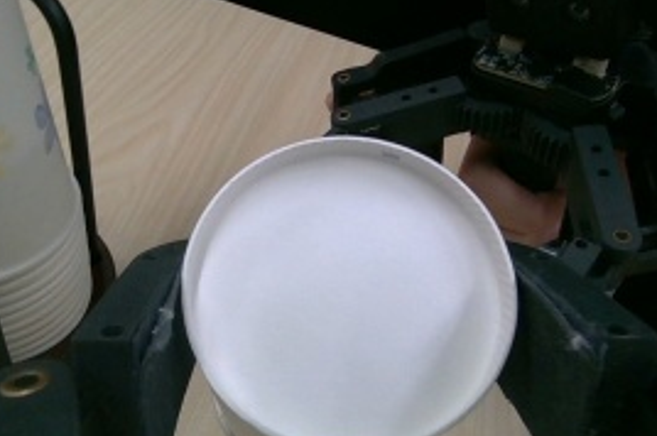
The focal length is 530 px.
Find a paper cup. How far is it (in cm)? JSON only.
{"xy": [349, 295], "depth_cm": 8.5}
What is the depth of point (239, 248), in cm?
8.7
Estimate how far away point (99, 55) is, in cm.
37.5
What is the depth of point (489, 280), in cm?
8.6
